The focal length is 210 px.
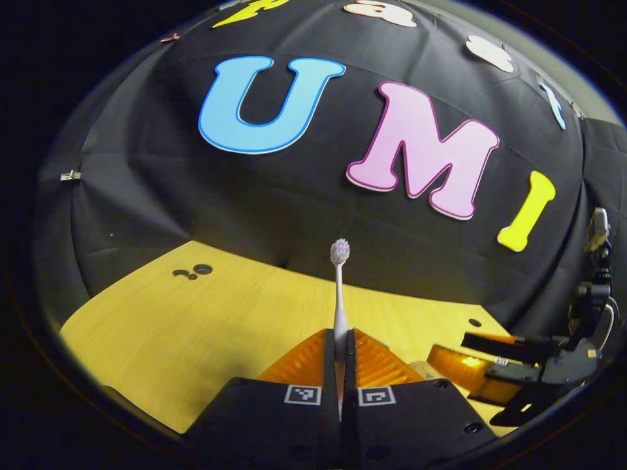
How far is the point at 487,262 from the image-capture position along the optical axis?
1.603 feet

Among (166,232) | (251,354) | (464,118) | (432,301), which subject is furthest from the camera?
(432,301)

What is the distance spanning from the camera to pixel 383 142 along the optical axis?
389 mm

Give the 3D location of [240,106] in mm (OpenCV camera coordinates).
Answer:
(-175, -324, 365)

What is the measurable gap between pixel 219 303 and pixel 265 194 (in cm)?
29.6

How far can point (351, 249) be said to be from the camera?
20.83 inches

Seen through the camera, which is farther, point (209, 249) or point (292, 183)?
point (209, 249)

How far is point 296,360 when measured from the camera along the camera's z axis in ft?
0.30

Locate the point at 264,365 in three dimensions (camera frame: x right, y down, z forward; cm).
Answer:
(-8.8, 23.6, 27.0)

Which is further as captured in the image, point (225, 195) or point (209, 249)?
point (209, 249)

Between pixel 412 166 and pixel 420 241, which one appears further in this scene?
pixel 420 241

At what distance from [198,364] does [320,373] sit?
281mm

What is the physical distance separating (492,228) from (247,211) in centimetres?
67.9

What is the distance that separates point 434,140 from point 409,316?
51.2 cm

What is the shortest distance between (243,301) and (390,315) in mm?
362

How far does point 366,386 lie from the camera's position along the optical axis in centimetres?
6.4

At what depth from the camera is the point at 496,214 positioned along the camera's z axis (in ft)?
1.37

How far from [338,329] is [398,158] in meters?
0.41

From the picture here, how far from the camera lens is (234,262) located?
0.57 meters

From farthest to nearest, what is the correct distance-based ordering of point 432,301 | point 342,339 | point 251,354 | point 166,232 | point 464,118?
point 432,301
point 166,232
point 464,118
point 251,354
point 342,339

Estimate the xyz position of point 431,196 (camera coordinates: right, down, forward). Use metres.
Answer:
(0.273, -0.107, 0.428)

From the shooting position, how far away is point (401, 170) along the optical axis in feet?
1.35

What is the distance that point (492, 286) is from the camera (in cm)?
52.7
